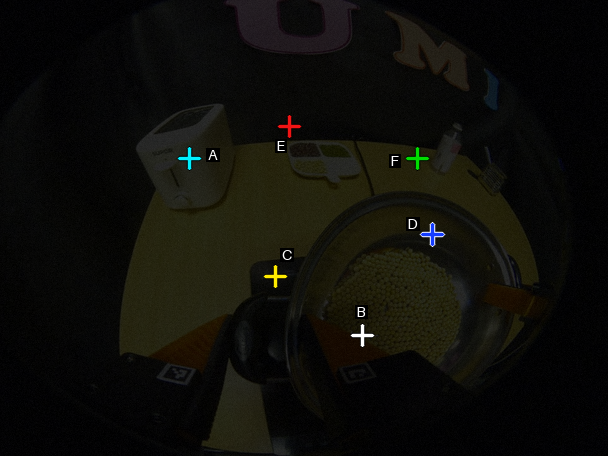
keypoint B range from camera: 16.5 cm.
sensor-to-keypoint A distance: 23.3 cm.
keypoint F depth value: 52.3 cm.
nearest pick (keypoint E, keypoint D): Keypoint D.
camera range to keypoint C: 21.4 cm.
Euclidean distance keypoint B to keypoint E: 56.0 cm.
